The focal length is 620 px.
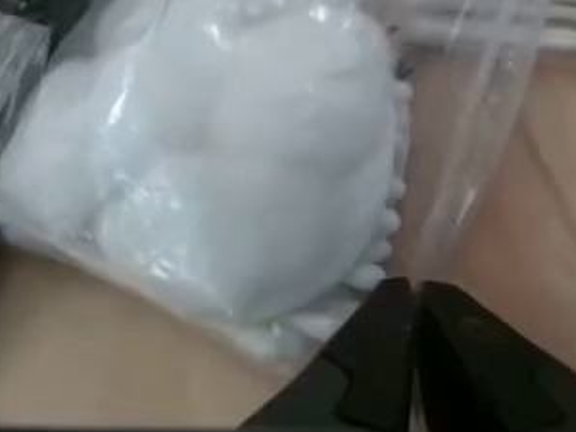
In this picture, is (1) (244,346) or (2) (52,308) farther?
(2) (52,308)

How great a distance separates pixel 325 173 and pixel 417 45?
3.7cm

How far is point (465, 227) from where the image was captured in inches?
4.31

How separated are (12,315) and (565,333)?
11.5cm

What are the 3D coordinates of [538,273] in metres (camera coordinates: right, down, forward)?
(0.042, 0.010, 0.102)

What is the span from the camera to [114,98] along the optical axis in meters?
0.12

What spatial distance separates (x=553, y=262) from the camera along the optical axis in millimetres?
101

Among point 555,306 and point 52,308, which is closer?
point 555,306

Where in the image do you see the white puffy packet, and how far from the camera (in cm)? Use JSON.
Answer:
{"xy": [221, 135], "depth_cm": 11.0}

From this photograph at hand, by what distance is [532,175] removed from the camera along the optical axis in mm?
107

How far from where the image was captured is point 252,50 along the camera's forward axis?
11.1 centimetres

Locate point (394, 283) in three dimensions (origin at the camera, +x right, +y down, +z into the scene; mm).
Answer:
(18, 11, 101)

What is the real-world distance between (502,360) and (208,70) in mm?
71

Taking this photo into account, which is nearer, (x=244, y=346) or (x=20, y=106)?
(x=244, y=346)

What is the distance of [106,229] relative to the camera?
119 millimetres

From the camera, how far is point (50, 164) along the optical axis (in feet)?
0.40

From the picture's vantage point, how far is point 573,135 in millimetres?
107

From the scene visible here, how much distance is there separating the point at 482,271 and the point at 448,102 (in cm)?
3.4
